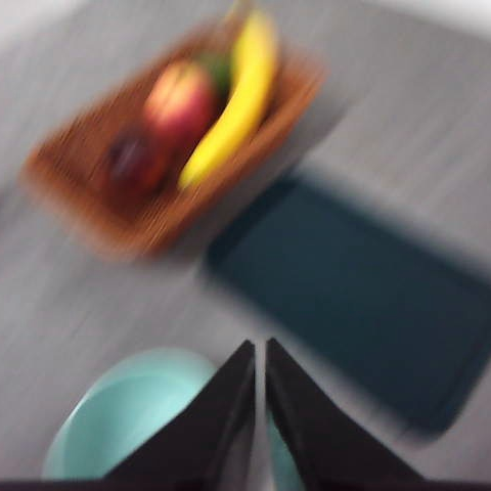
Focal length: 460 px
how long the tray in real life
~11 inches
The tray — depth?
~17 inches
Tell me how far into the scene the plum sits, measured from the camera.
~19 inches
